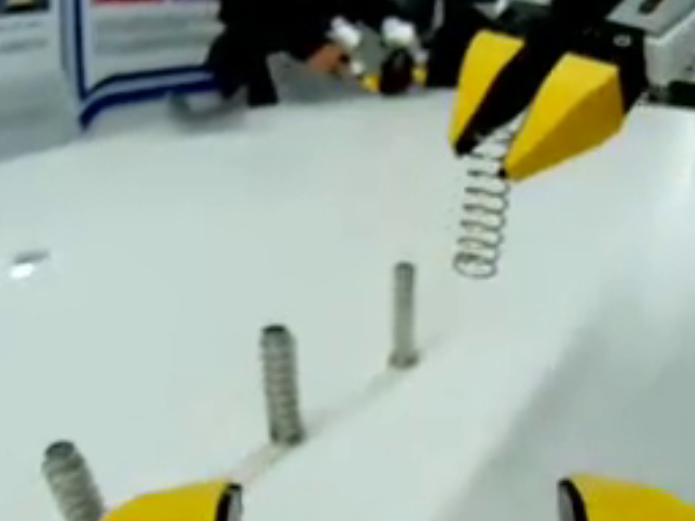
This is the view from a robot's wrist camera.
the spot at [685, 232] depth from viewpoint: 19.2 inches.
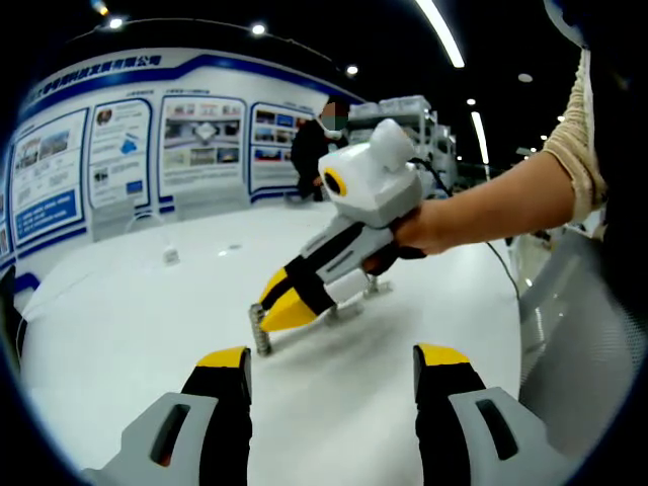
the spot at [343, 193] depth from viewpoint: 6.6 inches.
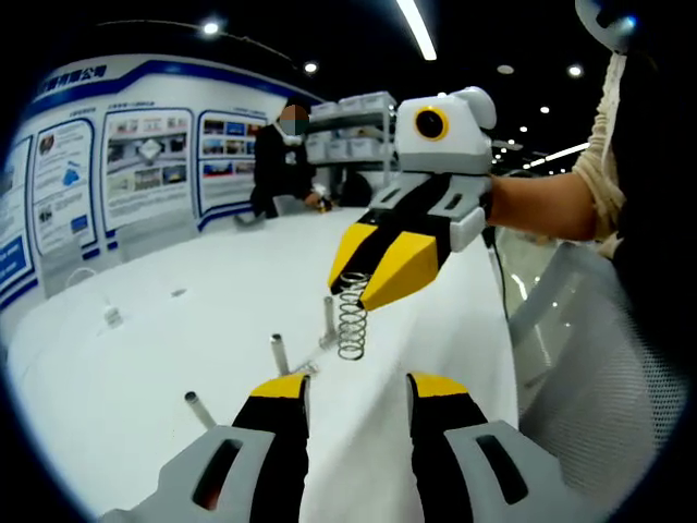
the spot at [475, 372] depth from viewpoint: 8.5 inches.
